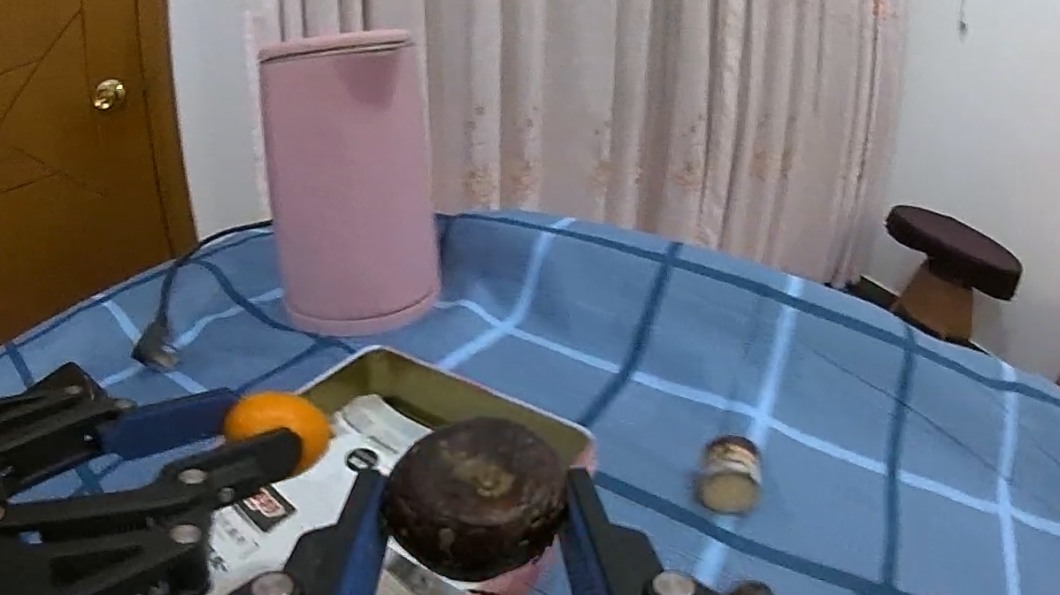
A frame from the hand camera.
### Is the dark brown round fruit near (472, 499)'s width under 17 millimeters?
nope

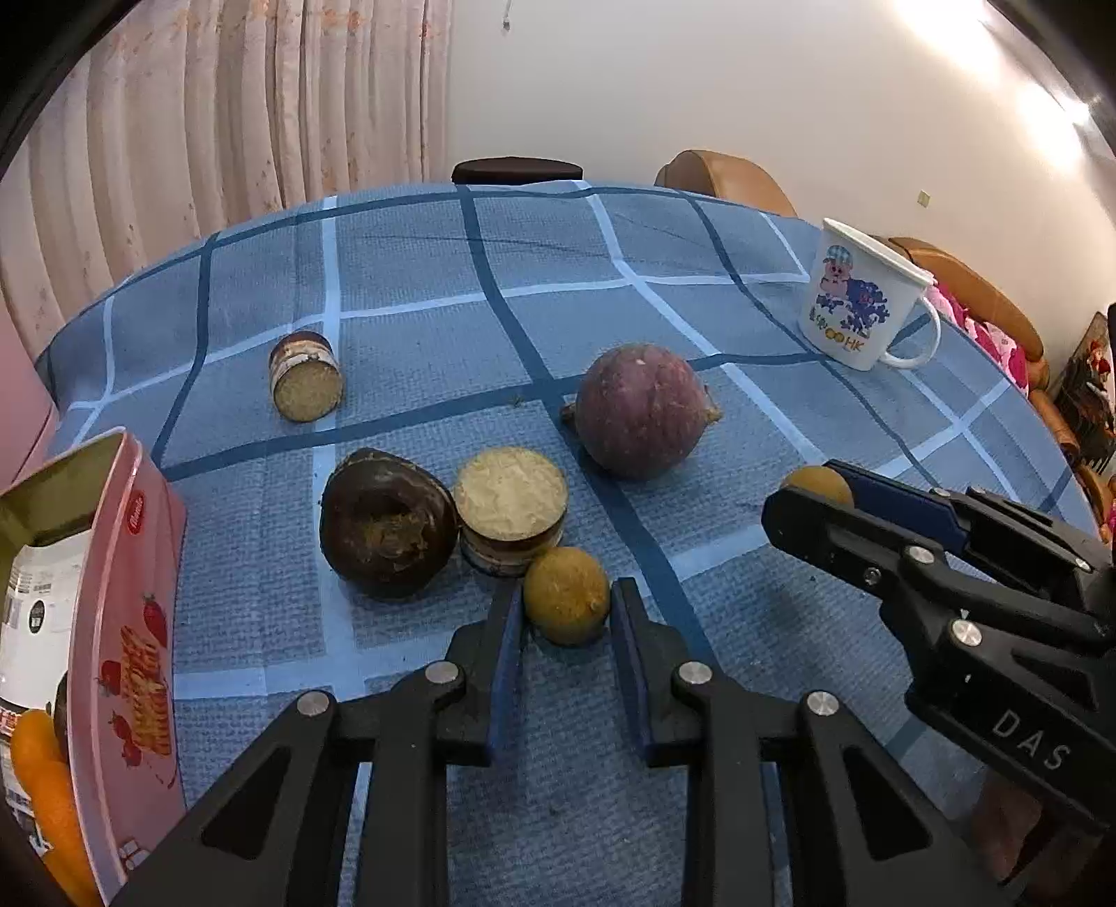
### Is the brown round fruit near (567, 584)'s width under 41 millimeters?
yep

